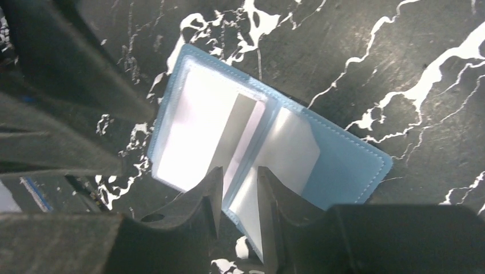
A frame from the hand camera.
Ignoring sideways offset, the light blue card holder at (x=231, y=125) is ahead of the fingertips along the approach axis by 3.0cm.
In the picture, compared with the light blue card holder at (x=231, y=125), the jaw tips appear lower.
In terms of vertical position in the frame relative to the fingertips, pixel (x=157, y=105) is further up.
